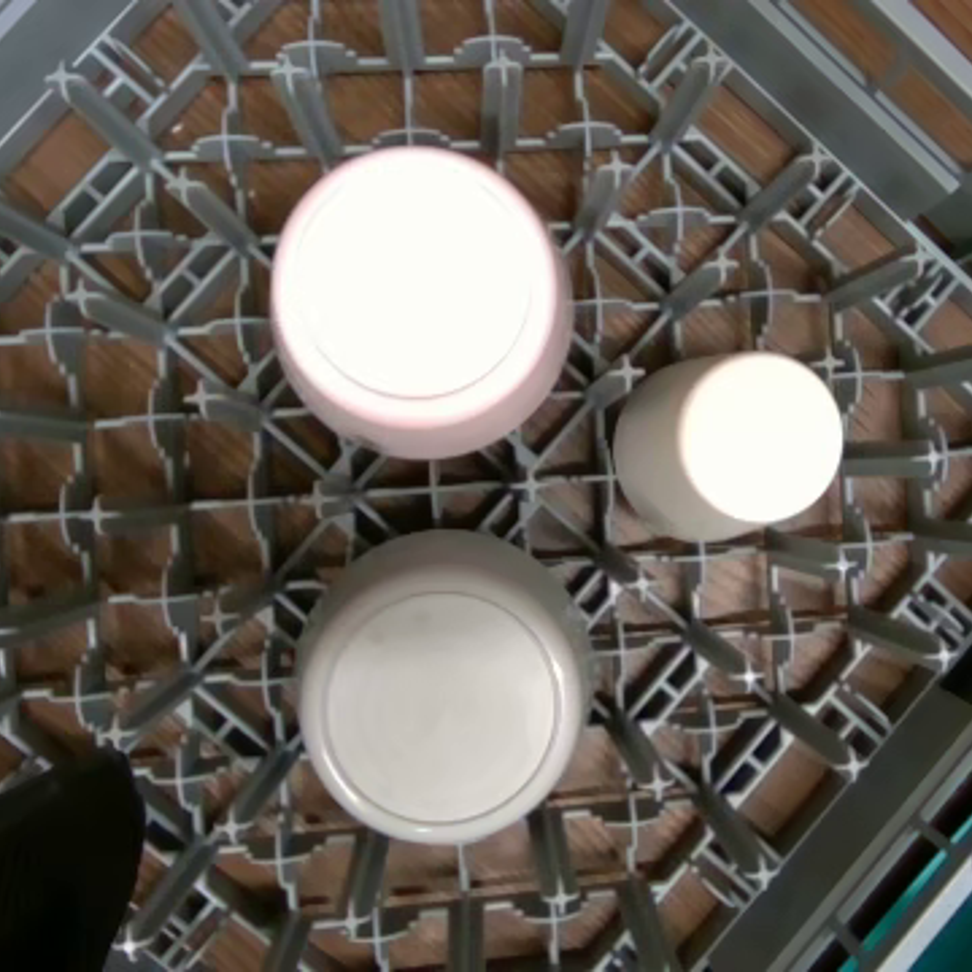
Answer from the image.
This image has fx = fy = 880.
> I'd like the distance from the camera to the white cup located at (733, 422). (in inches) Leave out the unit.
11.4
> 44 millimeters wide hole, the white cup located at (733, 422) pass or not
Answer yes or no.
no
